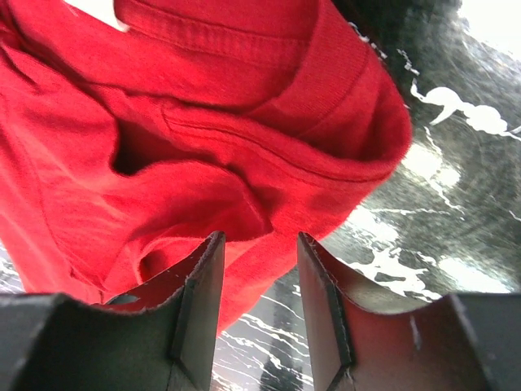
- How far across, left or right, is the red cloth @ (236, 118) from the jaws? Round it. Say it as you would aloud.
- left: one centimetre
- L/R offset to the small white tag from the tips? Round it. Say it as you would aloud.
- left: six centimetres
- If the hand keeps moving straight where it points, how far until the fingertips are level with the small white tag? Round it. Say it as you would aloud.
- five centimetres
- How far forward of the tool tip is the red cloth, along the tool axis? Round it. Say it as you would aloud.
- three centimetres
